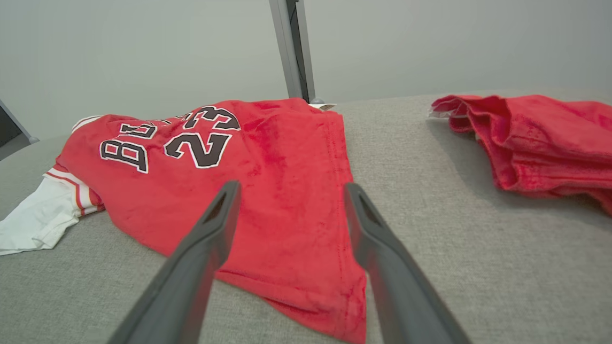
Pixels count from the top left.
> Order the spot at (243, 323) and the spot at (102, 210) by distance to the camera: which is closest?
the spot at (243, 323)
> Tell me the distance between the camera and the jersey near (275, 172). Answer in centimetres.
23.9 cm
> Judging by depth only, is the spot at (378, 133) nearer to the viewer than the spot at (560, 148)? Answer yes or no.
no
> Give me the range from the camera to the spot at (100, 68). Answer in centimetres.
69.8 cm
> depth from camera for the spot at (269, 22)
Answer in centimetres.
58.8 cm
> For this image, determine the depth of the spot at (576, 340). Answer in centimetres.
12.3 cm
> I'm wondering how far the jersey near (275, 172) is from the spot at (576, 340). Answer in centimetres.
21.6 cm
